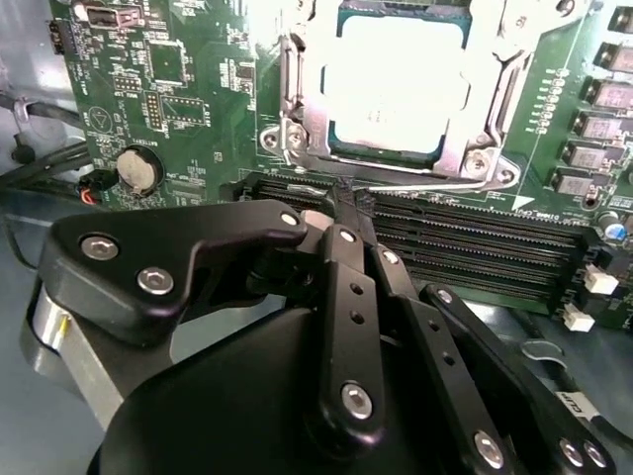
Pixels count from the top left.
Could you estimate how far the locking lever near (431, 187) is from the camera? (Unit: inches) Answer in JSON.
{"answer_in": 6.1}
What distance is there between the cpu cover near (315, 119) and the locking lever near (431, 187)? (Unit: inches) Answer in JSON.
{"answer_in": 2.1}
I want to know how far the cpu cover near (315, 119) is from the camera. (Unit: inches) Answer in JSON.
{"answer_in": 5.8}
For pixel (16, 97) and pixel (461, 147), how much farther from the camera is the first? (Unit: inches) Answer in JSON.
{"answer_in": 2.5}
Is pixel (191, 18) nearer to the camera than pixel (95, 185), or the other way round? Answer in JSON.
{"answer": "pixel (191, 18)"}
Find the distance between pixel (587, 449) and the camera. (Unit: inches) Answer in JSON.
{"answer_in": 3.1}
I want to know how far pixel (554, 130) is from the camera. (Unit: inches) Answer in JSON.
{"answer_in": 5.3}
